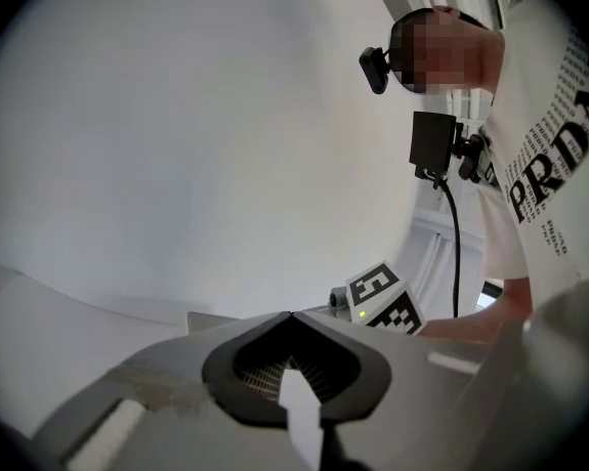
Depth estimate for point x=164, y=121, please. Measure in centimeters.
16.2
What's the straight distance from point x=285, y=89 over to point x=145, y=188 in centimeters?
35.6
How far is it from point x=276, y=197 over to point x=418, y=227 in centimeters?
216.3
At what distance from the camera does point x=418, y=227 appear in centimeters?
174.0
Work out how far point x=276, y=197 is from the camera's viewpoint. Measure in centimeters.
36.9
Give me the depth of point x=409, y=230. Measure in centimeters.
185.3
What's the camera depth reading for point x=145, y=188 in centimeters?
18.1
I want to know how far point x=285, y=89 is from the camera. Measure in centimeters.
27.5
